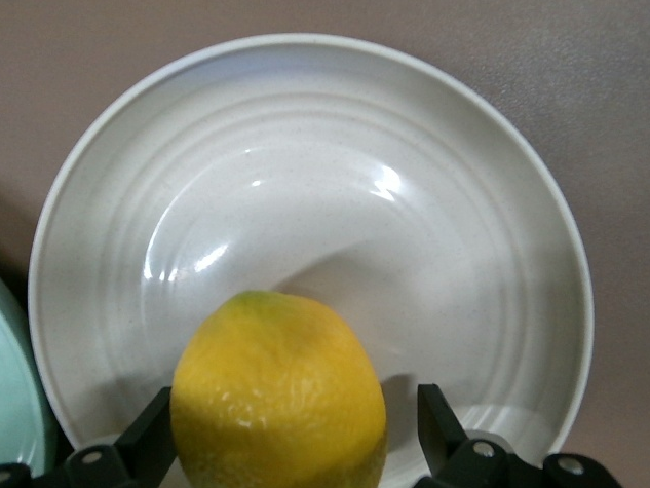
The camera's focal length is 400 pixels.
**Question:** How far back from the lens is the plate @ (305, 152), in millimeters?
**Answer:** 146 mm

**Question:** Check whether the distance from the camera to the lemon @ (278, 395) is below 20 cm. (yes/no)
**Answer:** Yes

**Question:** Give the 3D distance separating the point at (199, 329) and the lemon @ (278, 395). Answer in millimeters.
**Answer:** 36 mm

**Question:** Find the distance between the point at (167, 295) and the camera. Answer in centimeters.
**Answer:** 16.0 cm

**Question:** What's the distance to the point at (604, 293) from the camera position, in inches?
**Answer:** 5.8 in

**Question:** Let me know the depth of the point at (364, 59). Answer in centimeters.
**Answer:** 12.2 cm

